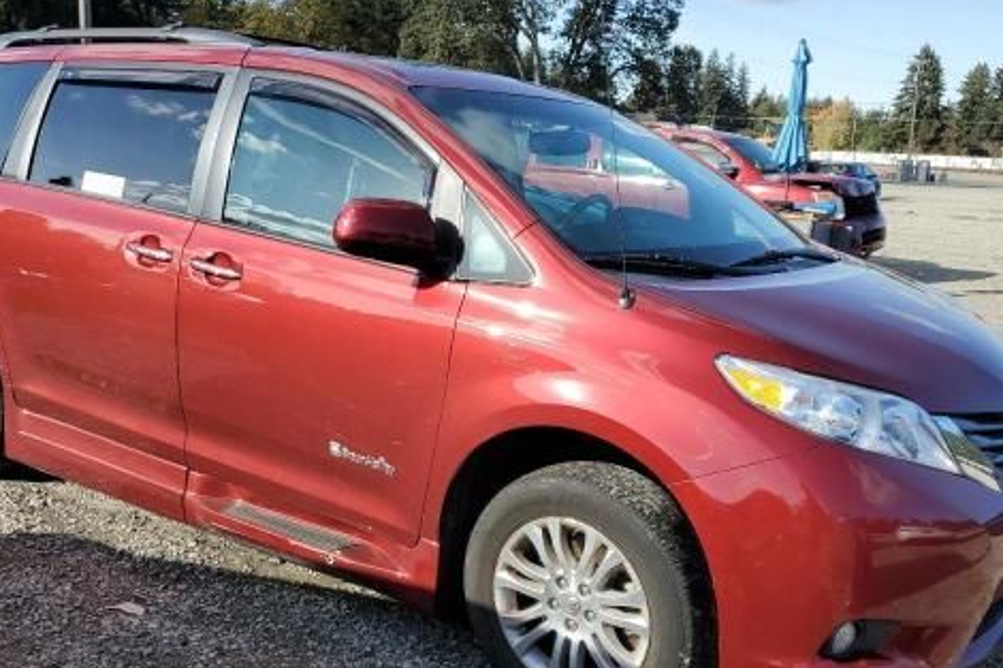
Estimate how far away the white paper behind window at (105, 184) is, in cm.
407.8
